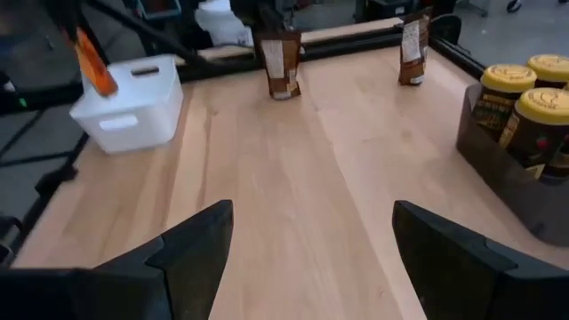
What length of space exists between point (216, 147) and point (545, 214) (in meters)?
0.415

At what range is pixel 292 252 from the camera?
312mm

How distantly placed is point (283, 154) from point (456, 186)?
0.759 ft

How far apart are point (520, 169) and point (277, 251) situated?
0.869 feet

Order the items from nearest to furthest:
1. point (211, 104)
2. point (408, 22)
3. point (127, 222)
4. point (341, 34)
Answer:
point (127, 222), point (408, 22), point (211, 104), point (341, 34)

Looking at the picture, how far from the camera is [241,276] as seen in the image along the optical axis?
11.69 inches

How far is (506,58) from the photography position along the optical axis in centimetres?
213.5

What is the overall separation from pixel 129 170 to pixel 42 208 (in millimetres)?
122

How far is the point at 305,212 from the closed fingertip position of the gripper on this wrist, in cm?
24.4

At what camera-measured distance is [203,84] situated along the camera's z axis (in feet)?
2.099

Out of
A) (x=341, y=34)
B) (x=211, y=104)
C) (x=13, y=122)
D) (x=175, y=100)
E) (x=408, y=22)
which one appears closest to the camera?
(x=408, y=22)

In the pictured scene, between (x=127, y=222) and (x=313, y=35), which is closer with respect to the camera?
(x=127, y=222)

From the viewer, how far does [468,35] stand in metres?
2.523

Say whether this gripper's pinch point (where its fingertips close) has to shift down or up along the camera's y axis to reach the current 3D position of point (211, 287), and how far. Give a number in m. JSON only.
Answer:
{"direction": "down", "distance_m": 0.018}

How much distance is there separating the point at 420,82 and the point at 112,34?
383.5 cm

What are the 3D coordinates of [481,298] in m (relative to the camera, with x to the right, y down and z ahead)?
(0.044, 0.031, 0.065)

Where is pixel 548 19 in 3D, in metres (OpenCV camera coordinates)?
(2.354, -1.277, 2.580)

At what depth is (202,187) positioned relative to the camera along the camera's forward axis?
0.401 meters

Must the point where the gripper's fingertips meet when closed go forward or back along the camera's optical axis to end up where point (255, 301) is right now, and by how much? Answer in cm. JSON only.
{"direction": "forward", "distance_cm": 16.8}

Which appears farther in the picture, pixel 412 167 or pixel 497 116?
pixel 412 167

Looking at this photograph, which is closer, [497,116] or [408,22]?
[497,116]

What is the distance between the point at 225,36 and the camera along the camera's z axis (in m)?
2.216

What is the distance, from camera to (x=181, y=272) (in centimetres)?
6.4

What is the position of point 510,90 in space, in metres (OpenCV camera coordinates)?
(0.241, -0.076, 0.306)

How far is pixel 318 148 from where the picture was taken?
1.420 feet

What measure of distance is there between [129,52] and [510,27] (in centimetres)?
361.5

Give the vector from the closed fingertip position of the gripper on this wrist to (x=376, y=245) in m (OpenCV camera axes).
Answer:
(0.085, 0.071, 0.196)
